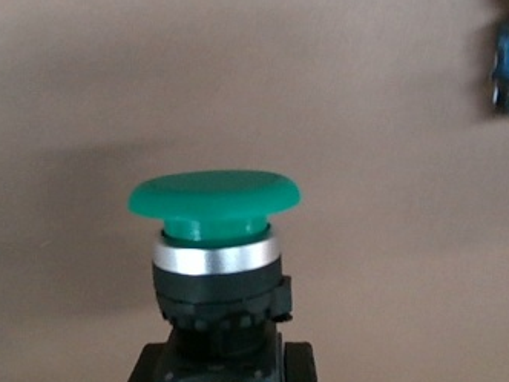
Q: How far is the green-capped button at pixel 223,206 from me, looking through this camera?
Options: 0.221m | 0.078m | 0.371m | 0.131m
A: 0.131m
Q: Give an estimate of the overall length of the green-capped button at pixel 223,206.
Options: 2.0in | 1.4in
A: 1.4in
